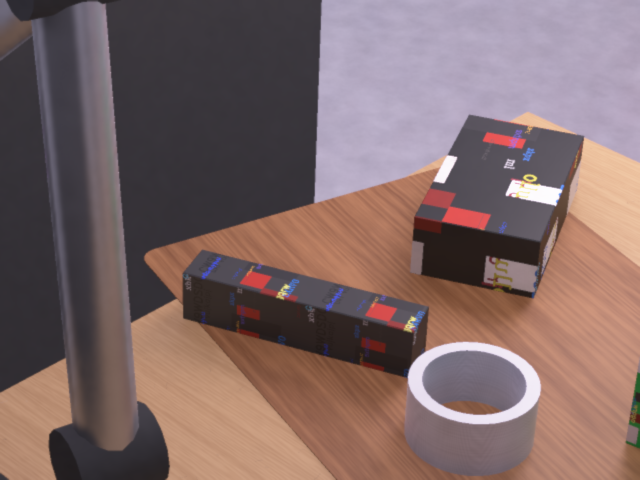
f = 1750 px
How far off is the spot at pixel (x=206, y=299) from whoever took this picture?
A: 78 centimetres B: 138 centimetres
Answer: B: 138 centimetres
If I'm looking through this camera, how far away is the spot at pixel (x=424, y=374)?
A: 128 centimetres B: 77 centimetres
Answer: A: 128 centimetres
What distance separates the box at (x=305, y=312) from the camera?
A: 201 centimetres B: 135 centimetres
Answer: B: 135 centimetres
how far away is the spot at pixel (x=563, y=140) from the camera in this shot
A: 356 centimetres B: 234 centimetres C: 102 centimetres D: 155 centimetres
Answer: D: 155 centimetres
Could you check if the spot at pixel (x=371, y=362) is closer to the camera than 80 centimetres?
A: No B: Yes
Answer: A: No
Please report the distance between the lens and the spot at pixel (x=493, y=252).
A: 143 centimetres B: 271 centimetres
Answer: A: 143 centimetres
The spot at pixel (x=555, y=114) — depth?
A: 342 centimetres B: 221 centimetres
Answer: A: 342 centimetres
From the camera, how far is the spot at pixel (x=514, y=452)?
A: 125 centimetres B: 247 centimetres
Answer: A: 125 centimetres
